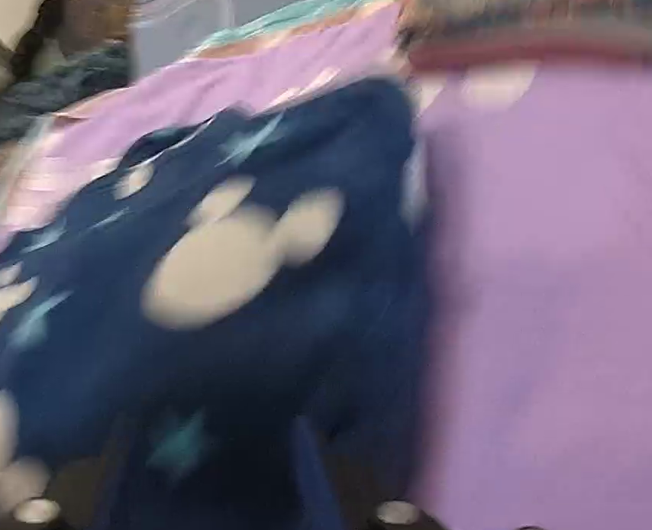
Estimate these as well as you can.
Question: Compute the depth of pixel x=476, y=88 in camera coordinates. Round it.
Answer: ~27 centimeters

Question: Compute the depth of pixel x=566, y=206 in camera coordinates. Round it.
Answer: ~18 centimeters

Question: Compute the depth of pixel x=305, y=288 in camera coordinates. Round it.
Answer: ~18 centimeters

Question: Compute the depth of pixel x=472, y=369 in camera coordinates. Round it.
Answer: ~15 centimeters

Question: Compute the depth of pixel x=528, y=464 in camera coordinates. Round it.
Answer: ~12 centimeters

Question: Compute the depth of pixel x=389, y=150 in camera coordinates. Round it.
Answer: ~22 centimeters

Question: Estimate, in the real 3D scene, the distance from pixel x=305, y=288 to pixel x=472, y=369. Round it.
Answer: ~7 centimeters

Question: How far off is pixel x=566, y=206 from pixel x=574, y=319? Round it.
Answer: ~5 centimeters

